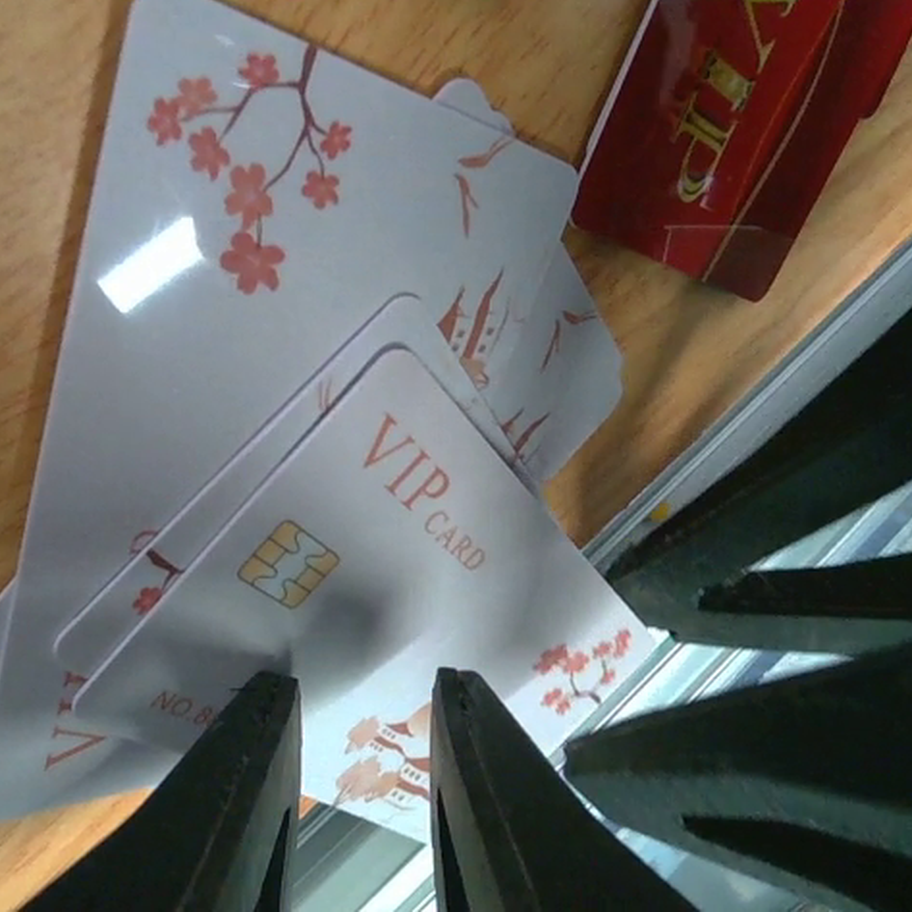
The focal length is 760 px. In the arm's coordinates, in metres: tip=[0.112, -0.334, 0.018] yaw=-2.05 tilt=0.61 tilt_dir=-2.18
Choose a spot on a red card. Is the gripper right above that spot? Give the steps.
Red card: pixel (754, 141)
Spot straight below the gripper: (336, 676)
Error right in the picture ≈ 0.070 m
Error up in the picture ≈ 0.061 m
Picture right, in the arm's axes = (cos(yaw), sin(yaw)) = (cos(-2.05), sin(-2.05)) = (-0.461, -0.887)
Picture up, in the arm's axes = (-sin(yaw), cos(yaw)) = (0.887, -0.461)
Move = error right × picture right + error up × picture up = 0.070 × (-0.461, -0.887) + 0.061 × (0.887, -0.461) = (0.022, -0.090) m
Target = tip + move = (0.112, -0.334) + (0.022, -0.090) = (0.134, -0.424) m
Distance to move = √(0.022² + (-0.090)²) = 0.093 m
Lined up (within 0.02 m)? 0.093 ≥ 0.02, so no
